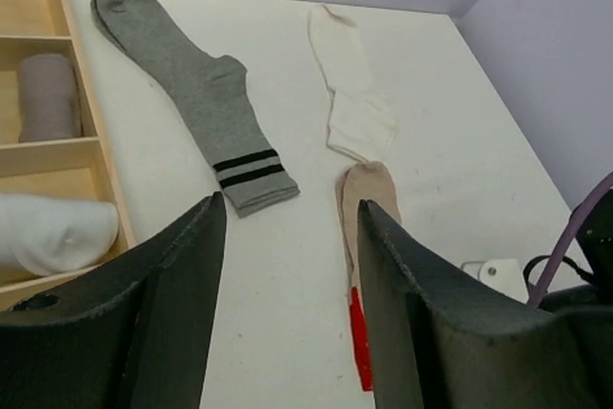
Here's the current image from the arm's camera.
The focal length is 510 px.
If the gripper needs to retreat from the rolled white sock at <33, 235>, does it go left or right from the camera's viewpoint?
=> right
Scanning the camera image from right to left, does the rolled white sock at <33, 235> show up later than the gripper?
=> yes
